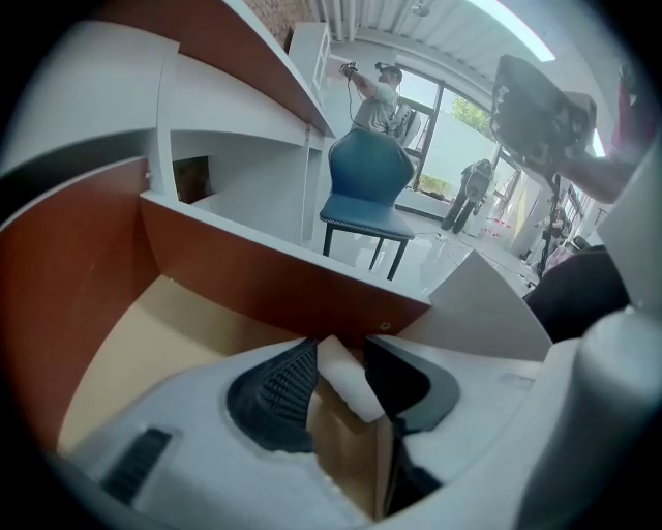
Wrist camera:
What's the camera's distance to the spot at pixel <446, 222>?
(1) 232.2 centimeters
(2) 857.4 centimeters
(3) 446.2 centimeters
(1) 232.2 centimeters
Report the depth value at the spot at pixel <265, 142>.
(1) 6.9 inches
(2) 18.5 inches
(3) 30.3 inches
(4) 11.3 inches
(2) 18.5 inches
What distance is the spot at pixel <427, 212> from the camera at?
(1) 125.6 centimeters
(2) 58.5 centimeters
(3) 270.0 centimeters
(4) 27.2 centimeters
(3) 270.0 centimeters
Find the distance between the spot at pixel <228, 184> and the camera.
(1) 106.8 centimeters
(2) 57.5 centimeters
(2) 57.5 centimeters
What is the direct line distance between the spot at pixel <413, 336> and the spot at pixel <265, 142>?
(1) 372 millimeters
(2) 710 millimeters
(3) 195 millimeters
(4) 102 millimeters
(2) 710 millimeters
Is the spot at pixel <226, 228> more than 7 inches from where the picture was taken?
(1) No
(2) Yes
(1) No
